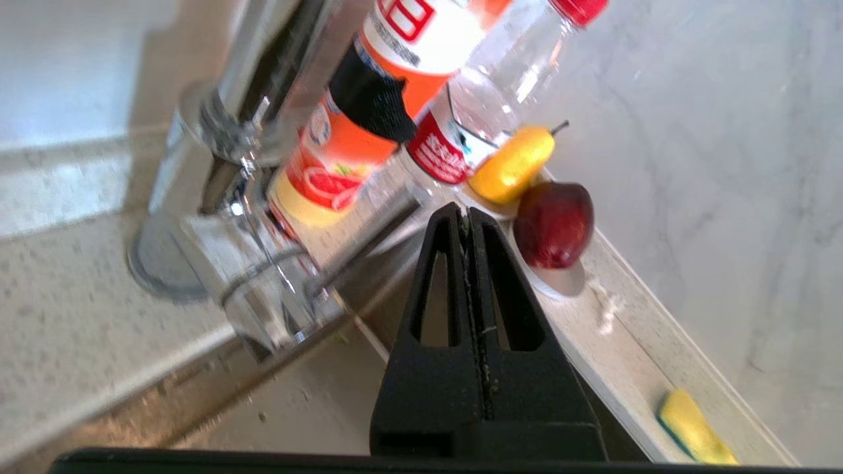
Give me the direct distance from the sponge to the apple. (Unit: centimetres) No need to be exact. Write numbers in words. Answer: Twenty-three centimetres
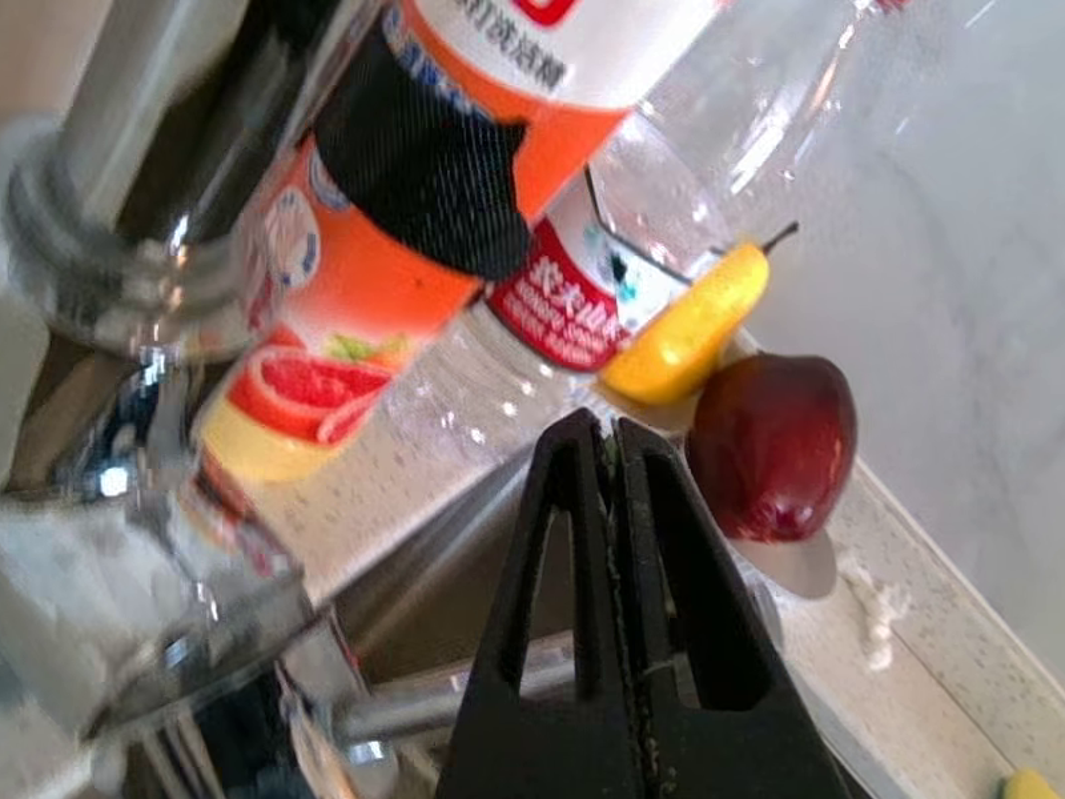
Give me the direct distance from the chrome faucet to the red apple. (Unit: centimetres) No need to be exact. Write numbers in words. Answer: Thirty centimetres
